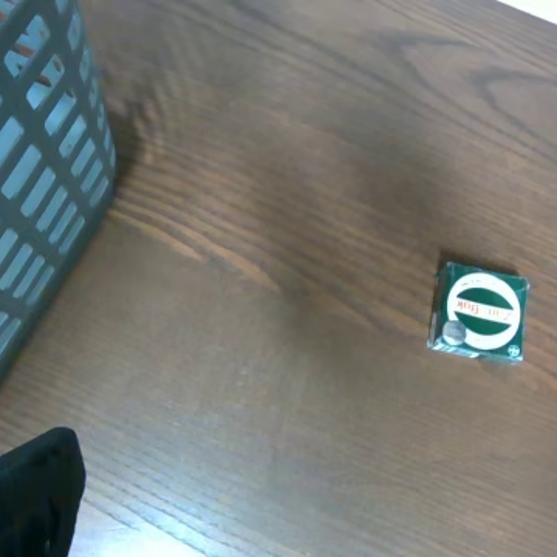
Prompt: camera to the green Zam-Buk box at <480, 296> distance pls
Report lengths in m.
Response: It's roughly 0.366 meters from the lens.

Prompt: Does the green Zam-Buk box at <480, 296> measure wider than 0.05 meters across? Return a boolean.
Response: True

